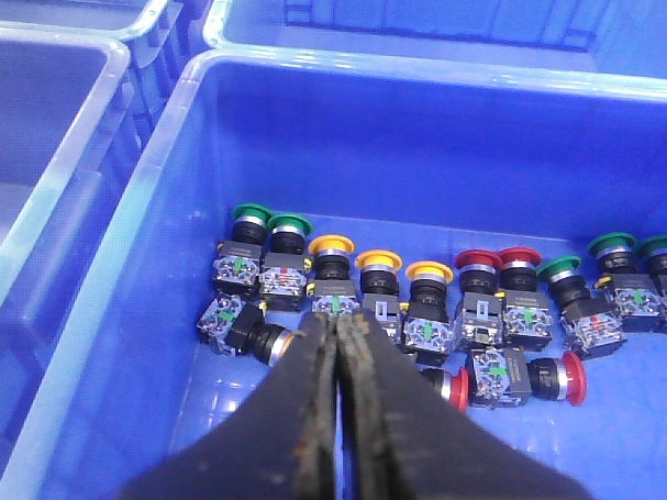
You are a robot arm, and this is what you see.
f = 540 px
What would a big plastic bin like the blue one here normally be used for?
It is normally used for storing and carrying parts or other goods.
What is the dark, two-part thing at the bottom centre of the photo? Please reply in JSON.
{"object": "gripper jaws", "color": "black"}
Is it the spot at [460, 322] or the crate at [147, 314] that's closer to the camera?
crate at [147, 314]
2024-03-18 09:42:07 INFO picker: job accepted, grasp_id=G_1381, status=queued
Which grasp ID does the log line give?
The grasp ID is G_1381.
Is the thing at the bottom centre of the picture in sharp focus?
No, the dark gripper jaws at the bottom centre look blurry.
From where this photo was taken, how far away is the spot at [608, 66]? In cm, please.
62.5
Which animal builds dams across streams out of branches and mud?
The beaver
